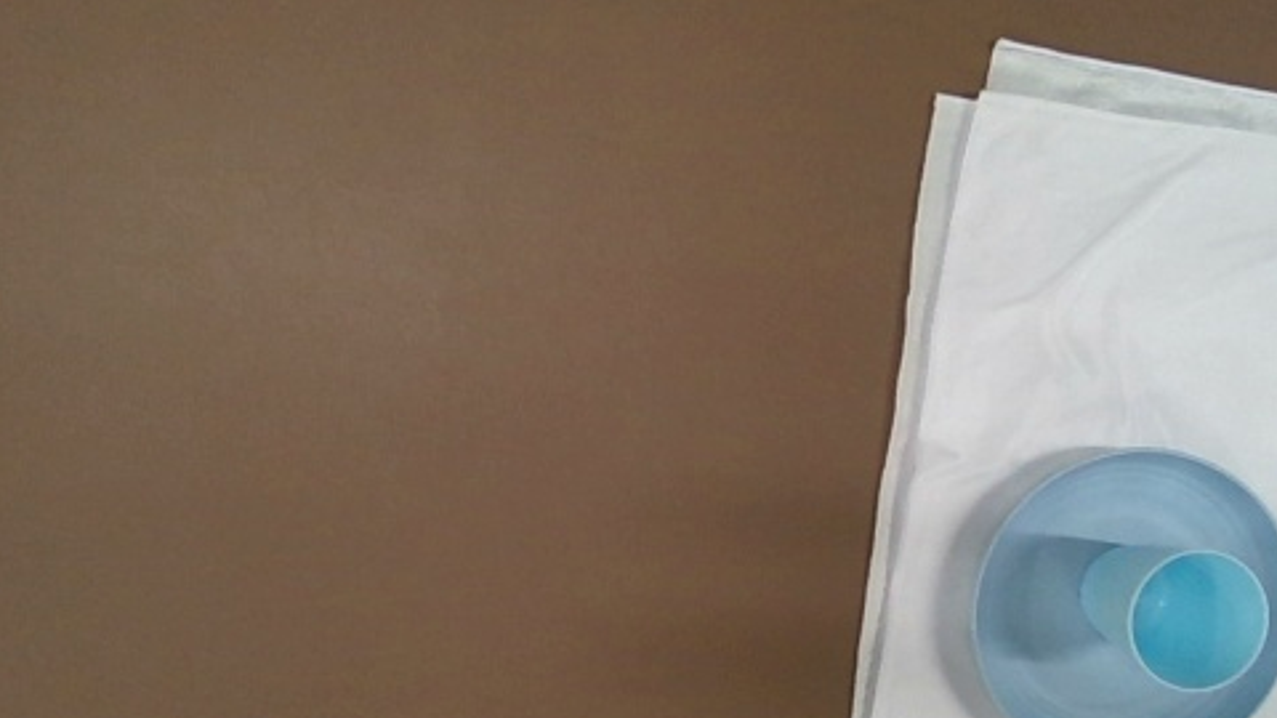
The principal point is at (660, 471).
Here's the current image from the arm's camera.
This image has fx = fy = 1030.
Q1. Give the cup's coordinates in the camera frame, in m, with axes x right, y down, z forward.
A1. (0.301, 0.087, 0.579)

